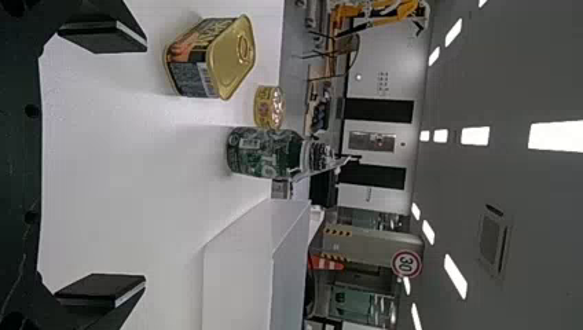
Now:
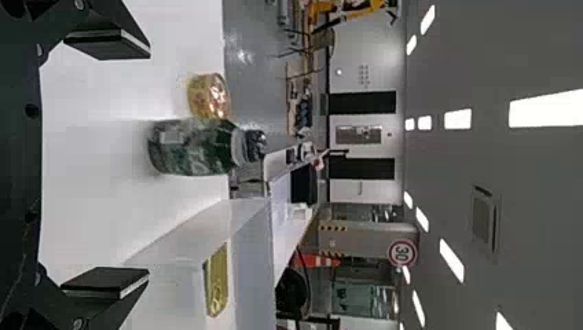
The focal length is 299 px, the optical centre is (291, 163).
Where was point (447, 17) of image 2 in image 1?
[473, 35]
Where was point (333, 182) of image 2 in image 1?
[342, 186]
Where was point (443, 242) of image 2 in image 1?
[448, 258]
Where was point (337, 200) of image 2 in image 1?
[344, 204]
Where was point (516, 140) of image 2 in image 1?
[534, 163]
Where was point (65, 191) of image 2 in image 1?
[176, 184]
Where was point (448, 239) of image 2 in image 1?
[454, 256]
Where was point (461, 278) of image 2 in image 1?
[463, 294]
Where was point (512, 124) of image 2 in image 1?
[531, 146]
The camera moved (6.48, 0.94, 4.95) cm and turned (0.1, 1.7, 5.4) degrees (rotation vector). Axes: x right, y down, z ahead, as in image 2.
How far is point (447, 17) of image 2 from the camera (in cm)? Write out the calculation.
Same point in image 1: (473, 35)
Lens distortion: small
Without the rotation = (473, 35) rotated by (-0.1, -1.7, -5.4) degrees = (448, 22)
Parallax in y = 22 - 17 = 5 px, too small to triangulate
Depth by eye ≈ 528.9 cm
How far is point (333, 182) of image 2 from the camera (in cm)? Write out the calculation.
Same point in image 1: (342, 186)
Lens distortion: small
Without the rotation = (342, 186) rotated by (-0.1, -1.7, -5.4) degrees = (335, 182)
Parallax in x = 335 - 333 = 2 px, too small to triangulate
Depth by eye ≈ 942.8 cm
